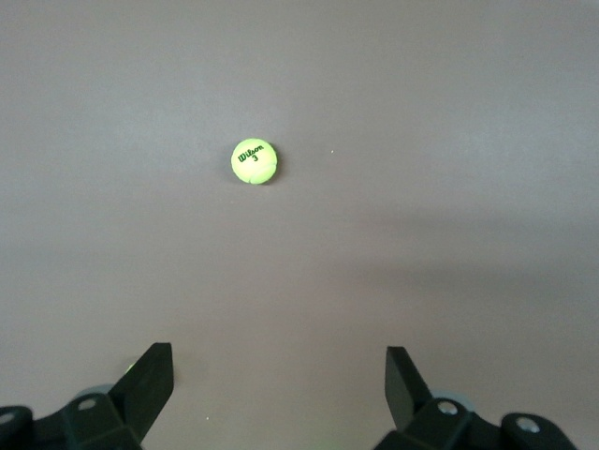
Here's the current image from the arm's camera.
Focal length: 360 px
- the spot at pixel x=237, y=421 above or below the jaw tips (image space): below
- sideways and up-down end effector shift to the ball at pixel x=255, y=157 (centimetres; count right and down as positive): -6.0, -13.5
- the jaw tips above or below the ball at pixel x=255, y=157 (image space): below
